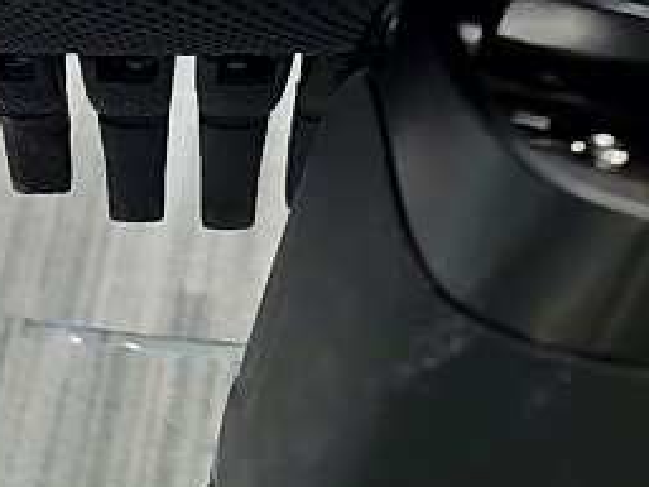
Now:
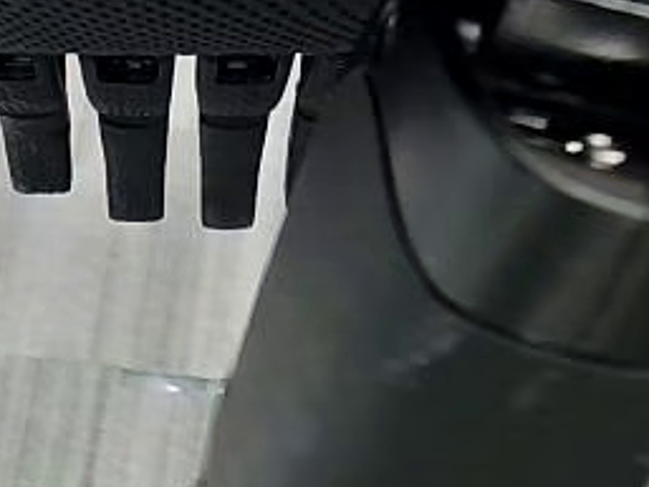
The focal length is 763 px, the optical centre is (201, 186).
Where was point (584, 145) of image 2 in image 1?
on the gripper
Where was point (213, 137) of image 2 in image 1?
on the gripper
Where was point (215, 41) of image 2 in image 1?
on the gripper
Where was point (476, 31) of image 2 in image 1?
on the gripper
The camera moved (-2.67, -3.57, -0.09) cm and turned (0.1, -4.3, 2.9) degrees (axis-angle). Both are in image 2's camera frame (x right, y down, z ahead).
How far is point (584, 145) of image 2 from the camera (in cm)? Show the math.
Match in image 1: it moves with the camera, so can't triangulate
Depth by eye ≈ 5.2 cm
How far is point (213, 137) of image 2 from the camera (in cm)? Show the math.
Match in image 1: it moves with the camera, so can't triangulate
Depth by eye ≈ 15.2 cm
